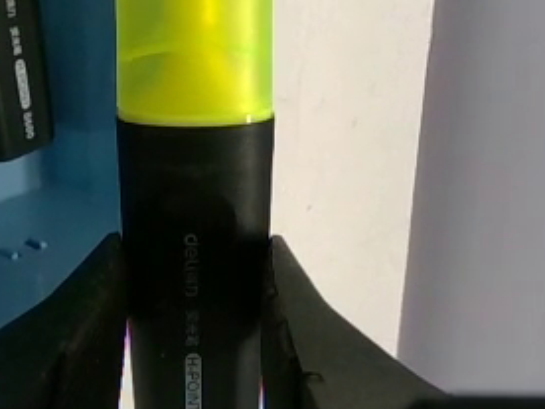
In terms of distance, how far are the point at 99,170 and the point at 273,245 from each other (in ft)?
0.337

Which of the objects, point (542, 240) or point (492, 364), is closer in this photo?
point (542, 240)

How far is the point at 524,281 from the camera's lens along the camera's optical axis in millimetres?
496

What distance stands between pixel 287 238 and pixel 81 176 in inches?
6.09

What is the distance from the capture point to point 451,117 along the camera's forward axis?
1.622 ft

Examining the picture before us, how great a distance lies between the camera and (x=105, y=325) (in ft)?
0.371

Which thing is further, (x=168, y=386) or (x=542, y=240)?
(x=542, y=240)

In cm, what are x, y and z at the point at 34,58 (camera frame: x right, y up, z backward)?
(-6.8, 4.2, -21.5)

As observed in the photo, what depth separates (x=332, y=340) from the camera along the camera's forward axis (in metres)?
0.095

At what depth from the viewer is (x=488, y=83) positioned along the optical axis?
479 mm

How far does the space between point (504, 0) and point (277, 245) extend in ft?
1.218

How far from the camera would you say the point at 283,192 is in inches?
14.06

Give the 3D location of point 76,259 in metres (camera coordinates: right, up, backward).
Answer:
(-0.051, -0.014, -0.199)

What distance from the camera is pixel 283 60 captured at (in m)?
0.332

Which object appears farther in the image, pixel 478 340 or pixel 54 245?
pixel 478 340

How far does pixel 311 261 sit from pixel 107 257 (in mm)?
268

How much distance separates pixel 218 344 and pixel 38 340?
0.052 meters

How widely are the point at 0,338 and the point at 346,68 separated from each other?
30.1cm

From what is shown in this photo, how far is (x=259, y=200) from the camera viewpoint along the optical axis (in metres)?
0.134

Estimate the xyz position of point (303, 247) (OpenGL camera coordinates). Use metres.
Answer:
(0.014, -0.021, -0.382)

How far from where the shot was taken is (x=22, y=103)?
0.215 metres

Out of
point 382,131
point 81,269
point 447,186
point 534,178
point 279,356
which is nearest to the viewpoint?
point 279,356

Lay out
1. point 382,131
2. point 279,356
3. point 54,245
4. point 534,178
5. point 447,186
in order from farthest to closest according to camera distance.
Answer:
point 447,186, point 534,178, point 382,131, point 54,245, point 279,356
